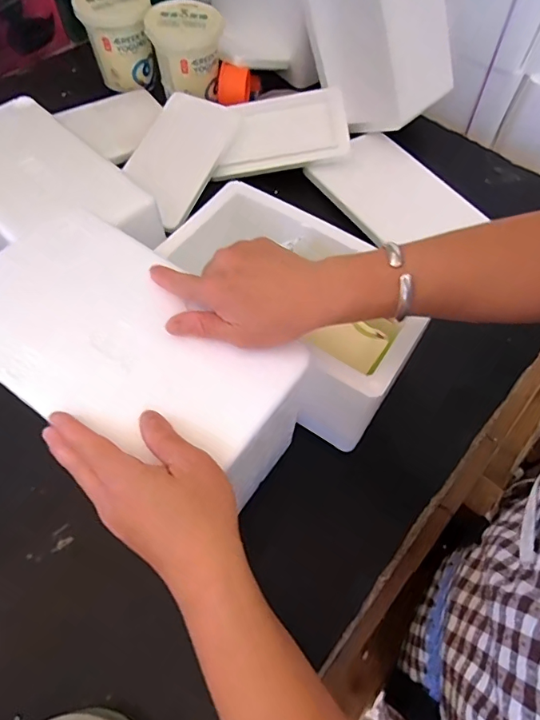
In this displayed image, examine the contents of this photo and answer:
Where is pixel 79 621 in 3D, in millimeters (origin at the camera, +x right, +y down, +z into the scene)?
(-172, 236, 451)

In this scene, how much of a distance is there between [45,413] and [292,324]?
192 millimetres

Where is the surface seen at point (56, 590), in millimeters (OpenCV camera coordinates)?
(-199, 214, 463)

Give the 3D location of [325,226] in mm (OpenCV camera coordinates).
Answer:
(57, -137, 475)

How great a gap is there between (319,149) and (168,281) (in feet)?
1.40

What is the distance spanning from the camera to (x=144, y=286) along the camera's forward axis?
0.41 m

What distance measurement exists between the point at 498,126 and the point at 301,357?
0.80m

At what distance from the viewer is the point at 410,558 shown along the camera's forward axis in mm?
476

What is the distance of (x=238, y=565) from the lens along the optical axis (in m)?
0.28

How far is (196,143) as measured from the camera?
2.275ft

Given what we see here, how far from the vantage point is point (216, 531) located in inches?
11.31

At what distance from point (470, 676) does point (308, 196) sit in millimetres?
615

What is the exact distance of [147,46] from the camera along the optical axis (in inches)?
29.35

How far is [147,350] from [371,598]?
1.037 ft

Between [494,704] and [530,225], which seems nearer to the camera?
[494,704]

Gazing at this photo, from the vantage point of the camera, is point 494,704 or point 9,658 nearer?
point 494,704

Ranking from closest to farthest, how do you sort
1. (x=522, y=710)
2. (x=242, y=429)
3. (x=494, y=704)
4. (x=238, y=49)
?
(x=522, y=710) → (x=494, y=704) → (x=242, y=429) → (x=238, y=49)

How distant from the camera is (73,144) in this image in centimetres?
53.2

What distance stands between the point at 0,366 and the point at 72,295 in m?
0.08

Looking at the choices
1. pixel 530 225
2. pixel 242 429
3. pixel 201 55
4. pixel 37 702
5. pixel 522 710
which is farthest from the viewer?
pixel 201 55

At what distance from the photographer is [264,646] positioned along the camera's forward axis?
0.27 m

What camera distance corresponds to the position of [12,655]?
444mm
